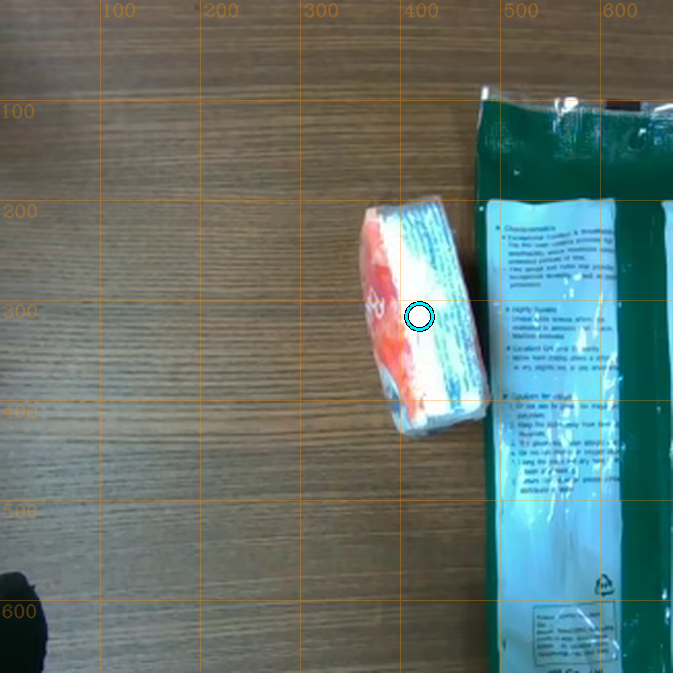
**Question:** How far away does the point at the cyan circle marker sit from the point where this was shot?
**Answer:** I'd estimate 211 mm.

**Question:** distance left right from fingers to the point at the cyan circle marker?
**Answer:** 8 mm to the right.

